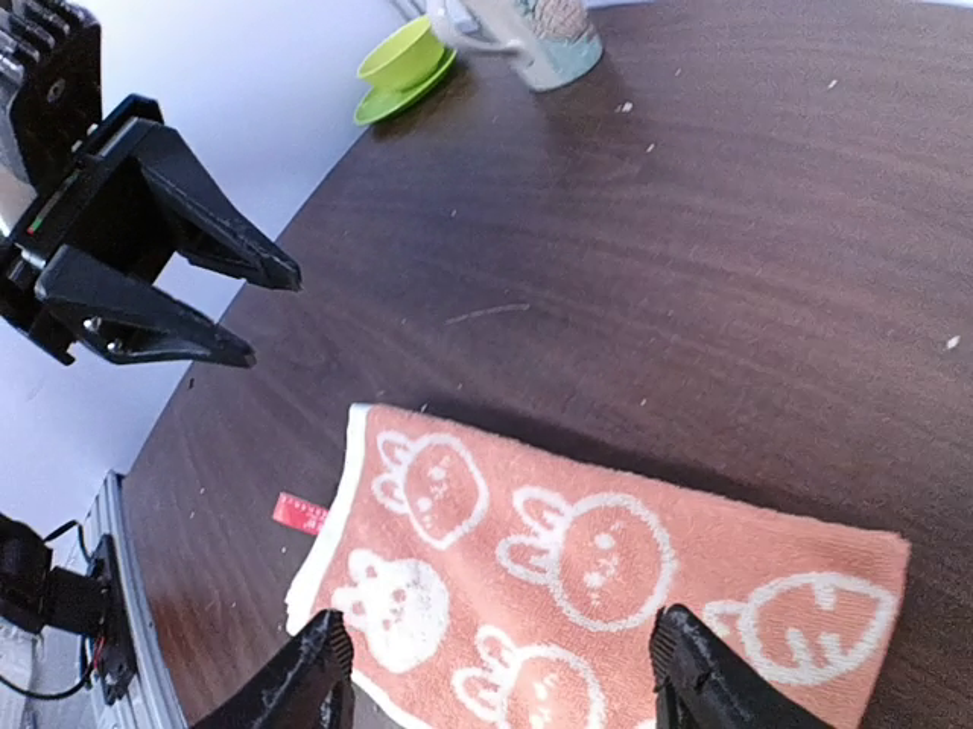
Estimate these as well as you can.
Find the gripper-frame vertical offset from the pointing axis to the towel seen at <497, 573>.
You'd move 0.06 m down.

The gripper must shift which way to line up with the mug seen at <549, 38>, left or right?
The mug seen at <549, 38>? right.

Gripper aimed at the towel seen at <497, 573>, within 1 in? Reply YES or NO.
NO

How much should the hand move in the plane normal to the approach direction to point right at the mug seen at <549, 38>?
Go 0.04 m right and 0.18 m up.

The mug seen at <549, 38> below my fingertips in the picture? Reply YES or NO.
NO.

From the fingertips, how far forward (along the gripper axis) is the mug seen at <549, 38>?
Roughly 0.34 m.

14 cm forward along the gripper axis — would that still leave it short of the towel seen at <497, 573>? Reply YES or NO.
NO

